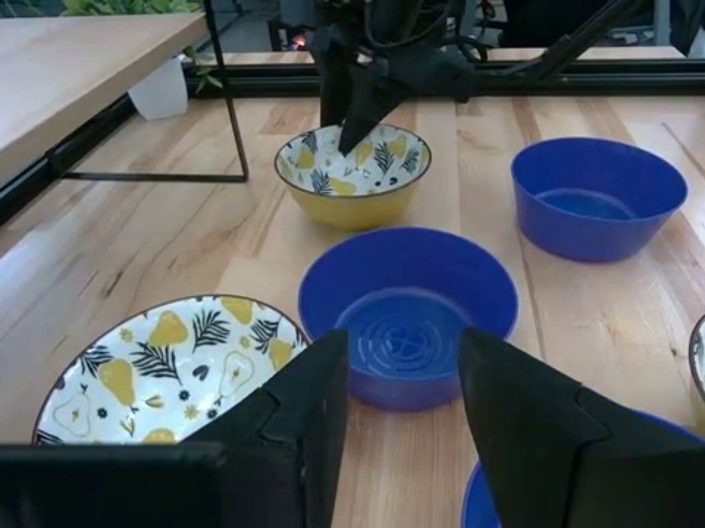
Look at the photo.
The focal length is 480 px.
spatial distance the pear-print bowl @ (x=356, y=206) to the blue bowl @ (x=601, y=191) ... 21.0 cm
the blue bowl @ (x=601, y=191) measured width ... 11.1 cm
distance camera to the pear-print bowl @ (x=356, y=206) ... 34.8 cm
